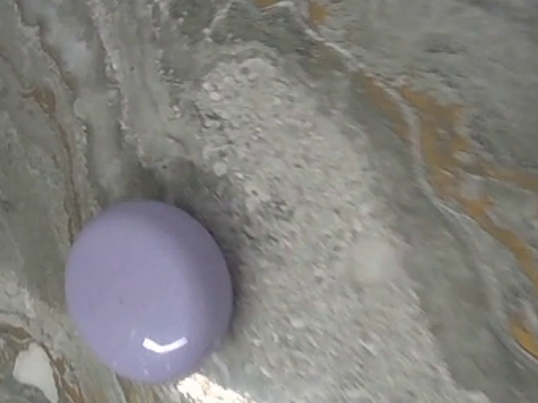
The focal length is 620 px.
Planning a pinch grasp: is the lilac disc at pixel (x=149, y=289) narrower than the 0.92 in finger gap? Return a boolean.
false

